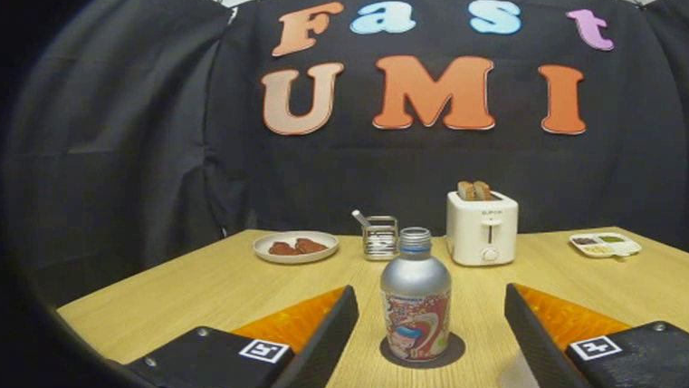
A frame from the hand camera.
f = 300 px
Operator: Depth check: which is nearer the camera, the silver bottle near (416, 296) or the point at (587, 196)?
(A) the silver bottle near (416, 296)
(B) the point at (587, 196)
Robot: (A)
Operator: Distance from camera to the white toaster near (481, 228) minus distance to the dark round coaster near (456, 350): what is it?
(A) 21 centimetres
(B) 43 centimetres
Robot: (A)
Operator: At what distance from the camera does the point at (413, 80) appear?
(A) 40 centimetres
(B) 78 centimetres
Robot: (B)
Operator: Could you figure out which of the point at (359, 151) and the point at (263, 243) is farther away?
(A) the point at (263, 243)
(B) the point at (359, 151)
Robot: (B)
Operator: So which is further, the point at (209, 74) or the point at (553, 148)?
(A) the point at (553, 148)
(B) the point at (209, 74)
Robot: (B)
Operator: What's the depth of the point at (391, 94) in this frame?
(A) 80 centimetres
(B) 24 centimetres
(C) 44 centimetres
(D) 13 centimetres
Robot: (A)
